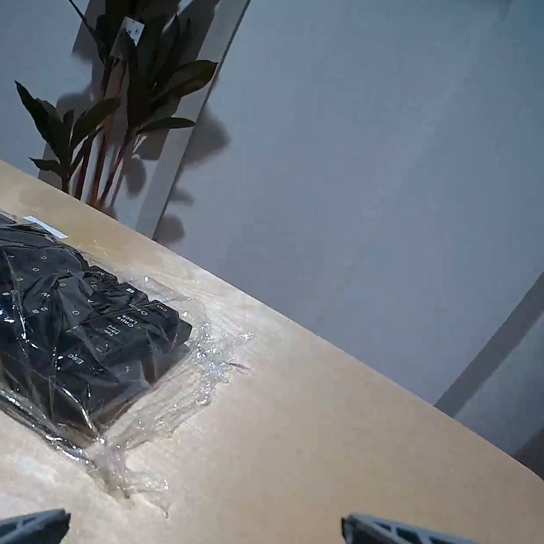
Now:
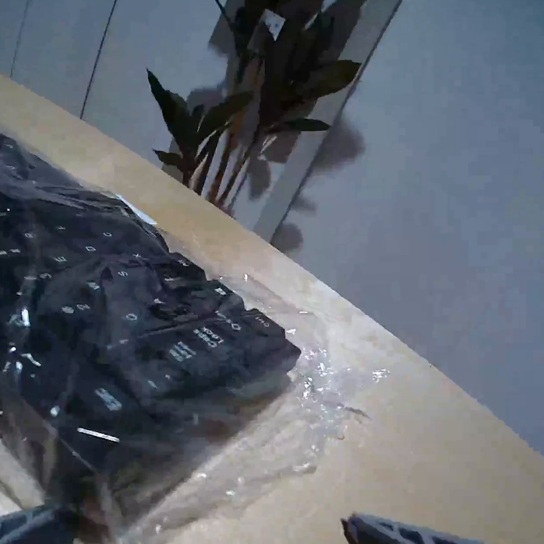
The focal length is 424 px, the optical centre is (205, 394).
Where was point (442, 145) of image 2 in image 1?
[299, 130]
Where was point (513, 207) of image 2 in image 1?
[367, 180]
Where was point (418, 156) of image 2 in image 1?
[279, 143]
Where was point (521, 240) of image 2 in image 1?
[377, 209]
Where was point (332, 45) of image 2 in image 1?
[190, 46]
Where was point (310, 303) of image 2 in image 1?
[195, 287]
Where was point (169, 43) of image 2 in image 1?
[33, 52]
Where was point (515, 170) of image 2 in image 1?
[366, 146]
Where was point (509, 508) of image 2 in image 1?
[348, 403]
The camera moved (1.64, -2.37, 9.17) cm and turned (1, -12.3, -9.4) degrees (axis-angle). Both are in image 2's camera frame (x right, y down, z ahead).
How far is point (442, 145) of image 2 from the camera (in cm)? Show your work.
Match in image 1: (299, 130)
Lens distortion: too large to triangulate
Estimated depth ≈ 127.1 cm
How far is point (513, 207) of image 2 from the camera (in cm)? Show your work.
Match in image 1: (367, 180)
Lens distortion: too large to triangulate
Estimated depth ≈ 120.3 cm
